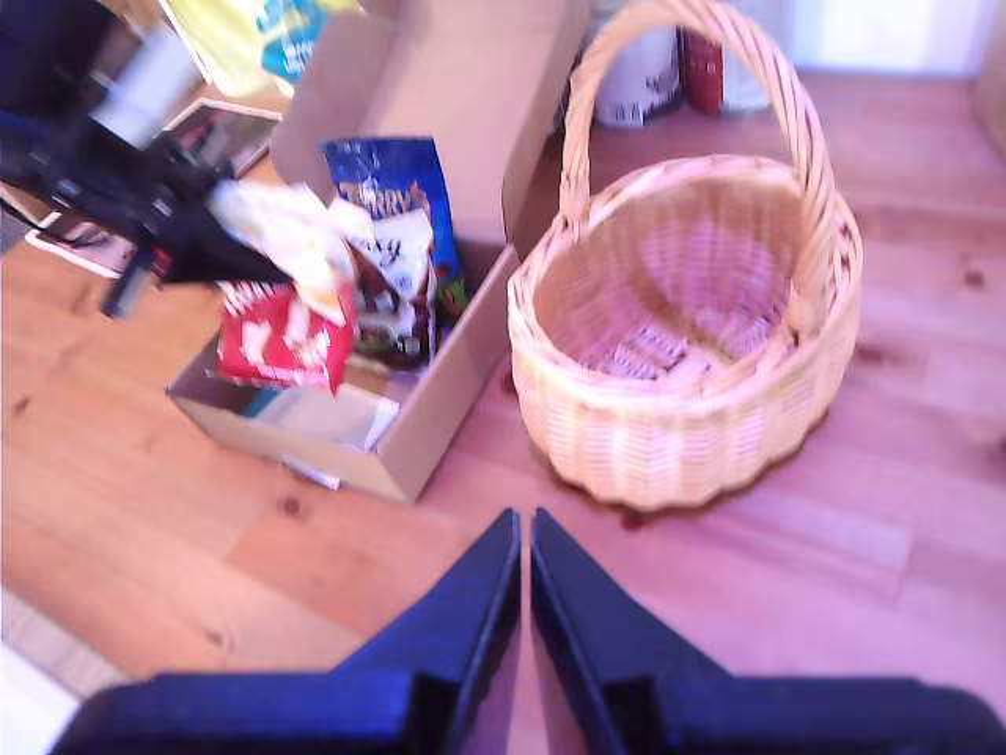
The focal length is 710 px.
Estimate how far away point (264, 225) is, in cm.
45.2
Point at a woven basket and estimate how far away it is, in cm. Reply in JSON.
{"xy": [686, 299], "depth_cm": 52.9}
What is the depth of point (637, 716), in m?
0.060
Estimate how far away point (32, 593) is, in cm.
52.9
